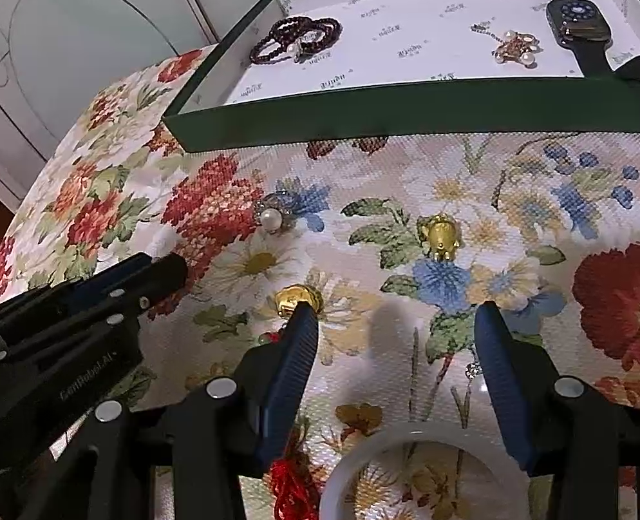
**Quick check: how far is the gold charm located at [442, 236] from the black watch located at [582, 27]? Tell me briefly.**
Around 175 mm.

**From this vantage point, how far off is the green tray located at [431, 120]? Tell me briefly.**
Roughly 185 mm from the viewpoint.

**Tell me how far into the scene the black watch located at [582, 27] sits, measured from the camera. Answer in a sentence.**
I'd say 175 mm.

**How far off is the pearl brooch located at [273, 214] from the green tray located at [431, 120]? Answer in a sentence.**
I'd say 91 mm.

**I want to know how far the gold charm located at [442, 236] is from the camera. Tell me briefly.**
156 mm, roughly.

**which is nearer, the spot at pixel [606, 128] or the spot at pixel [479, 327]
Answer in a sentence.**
Pretty sure it's the spot at pixel [479, 327].

